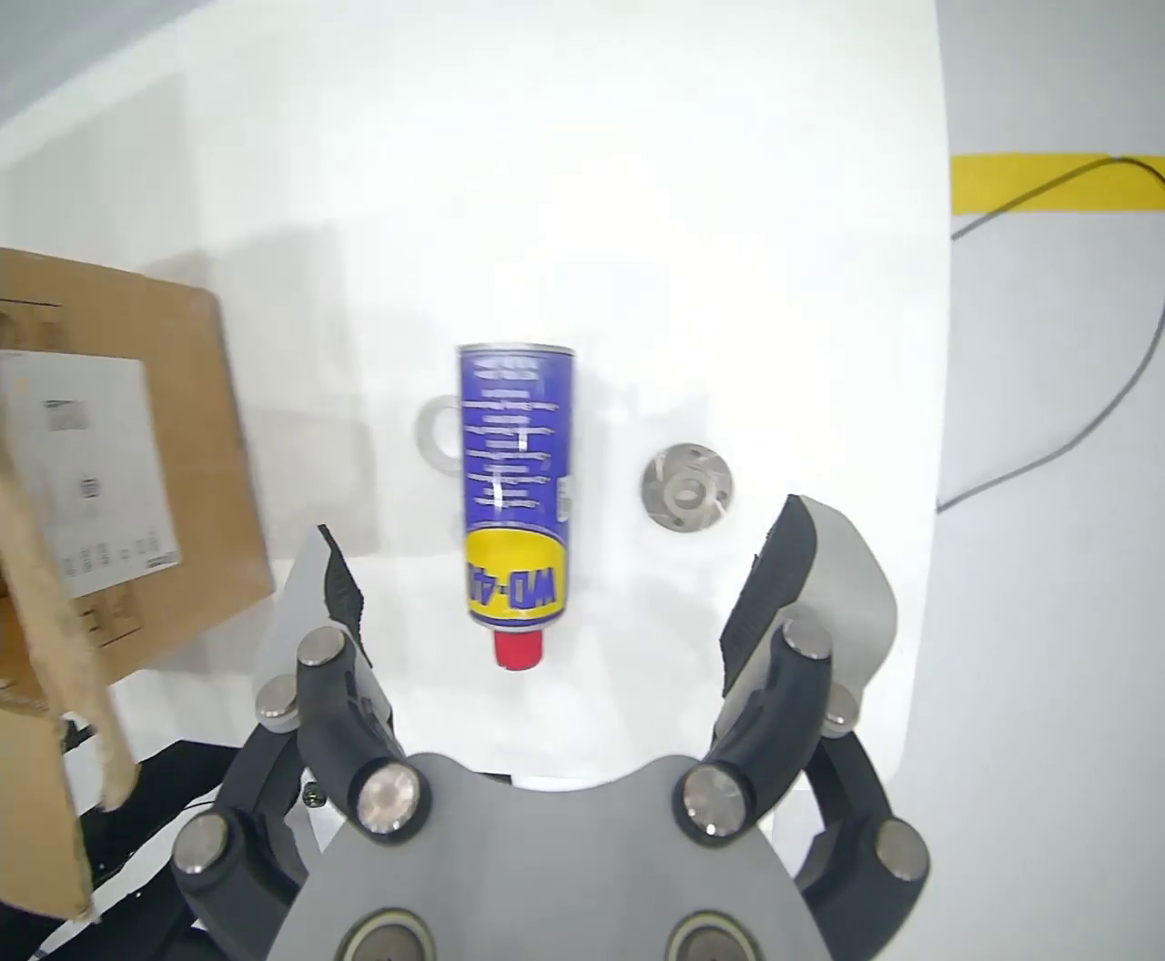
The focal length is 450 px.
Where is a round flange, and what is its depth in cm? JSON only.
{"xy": [685, 487], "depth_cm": 26.7}
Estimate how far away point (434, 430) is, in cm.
30.1
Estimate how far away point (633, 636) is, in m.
0.310
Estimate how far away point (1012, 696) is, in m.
0.854
